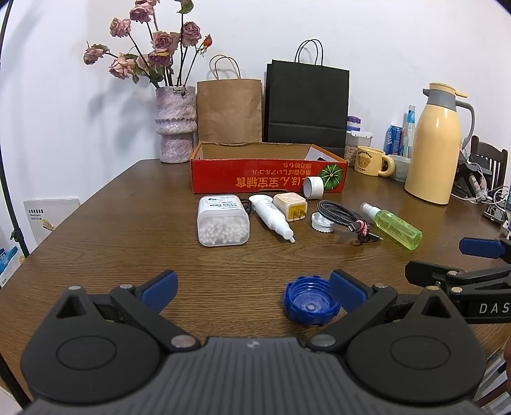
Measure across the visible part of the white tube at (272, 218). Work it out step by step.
Physical span ≈ 2.8 cm
Endpoints: (266, 224), (281, 212)
Apparent span = √((281 − 266)² + (224 − 212)²) = 19 px
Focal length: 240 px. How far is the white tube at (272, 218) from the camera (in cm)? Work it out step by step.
Depth = focal length × physical span ÷ apparent span = 240 × 2.8 ÷ 19 = 35.4 cm
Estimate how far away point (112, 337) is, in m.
0.05
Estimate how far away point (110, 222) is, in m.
0.35
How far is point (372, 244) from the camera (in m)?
0.32
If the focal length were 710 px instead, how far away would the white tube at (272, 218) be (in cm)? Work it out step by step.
Depth = focal length × physical span ÷ apparent span = 710 × 2.8 ÷ 19 = 104.6 cm
